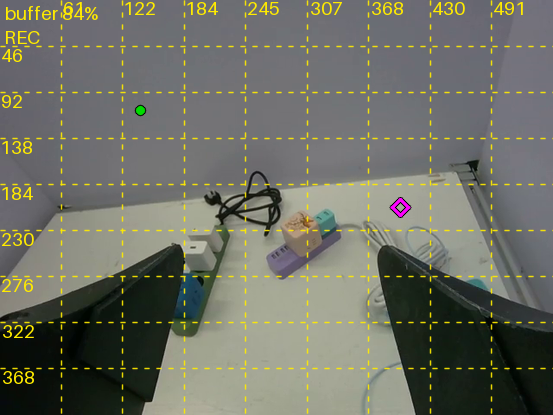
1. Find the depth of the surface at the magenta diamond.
72.3 cm
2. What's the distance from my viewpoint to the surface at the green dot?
77.3 cm
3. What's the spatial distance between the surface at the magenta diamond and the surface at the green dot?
62.1 cm
